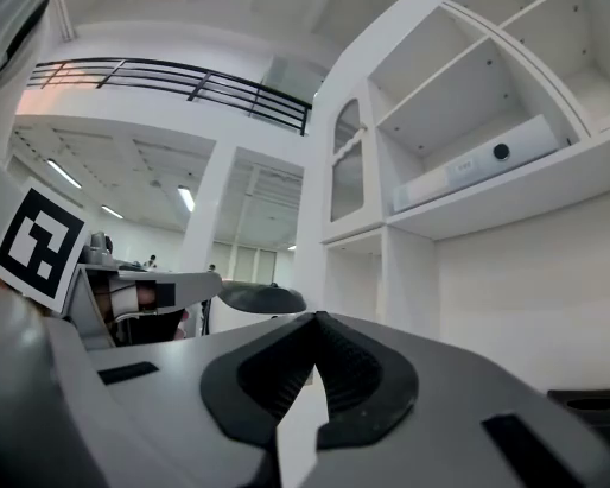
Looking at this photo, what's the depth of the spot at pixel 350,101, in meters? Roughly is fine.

0.59 m

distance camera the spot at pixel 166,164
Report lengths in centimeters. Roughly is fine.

232 cm

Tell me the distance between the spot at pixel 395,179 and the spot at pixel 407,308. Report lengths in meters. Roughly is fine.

0.33 m

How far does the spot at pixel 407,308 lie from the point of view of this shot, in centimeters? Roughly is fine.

38 cm

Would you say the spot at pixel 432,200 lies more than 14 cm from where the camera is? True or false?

true

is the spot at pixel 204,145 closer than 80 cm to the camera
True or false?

false

